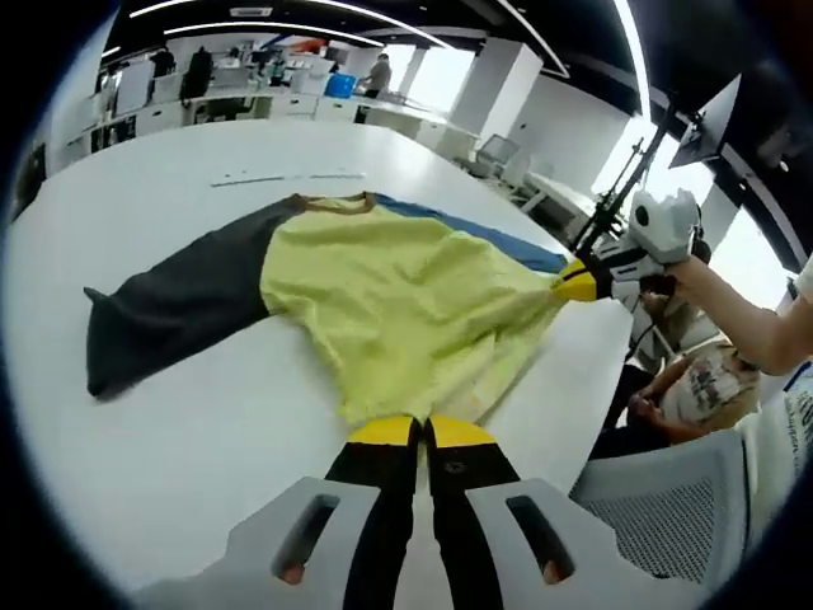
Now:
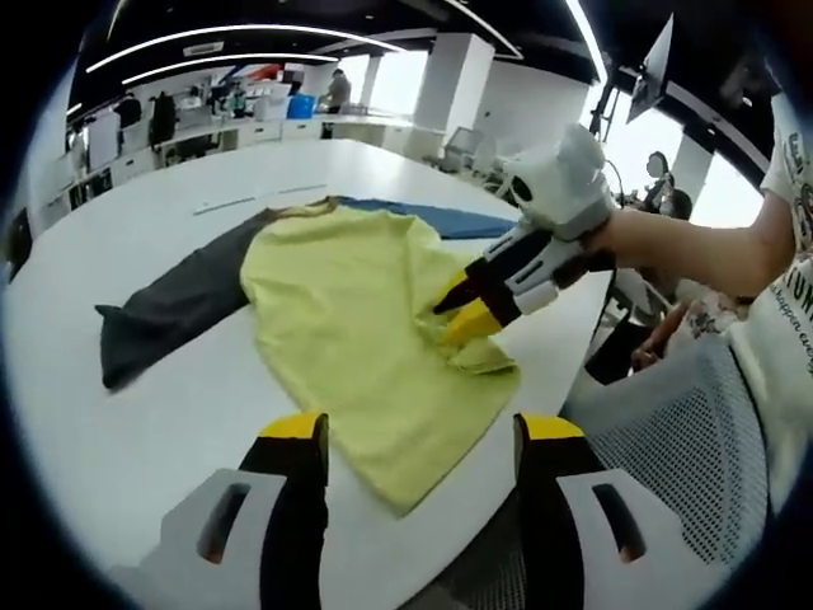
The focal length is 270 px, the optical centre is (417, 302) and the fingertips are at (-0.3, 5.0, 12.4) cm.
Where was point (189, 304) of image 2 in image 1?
[195, 304]
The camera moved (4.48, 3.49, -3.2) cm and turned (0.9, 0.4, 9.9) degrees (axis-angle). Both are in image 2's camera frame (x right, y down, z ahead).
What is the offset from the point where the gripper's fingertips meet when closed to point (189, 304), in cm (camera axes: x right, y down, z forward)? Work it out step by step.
Match in image 1: (195, 304)
Lens distortion: too large to triangulate
Depth ≈ 20.1 cm
Right of the camera ≈ -23.1 cm
Down from the camera ≈ 0.2 cm
From the fingertips = (right, down, depth) - fingertips = (-23.1, 0.2, 20.1) - (-0.3, 5.0, 12.4) = (-22.8, -4.8, 7.7) cm
Between the fingers? no
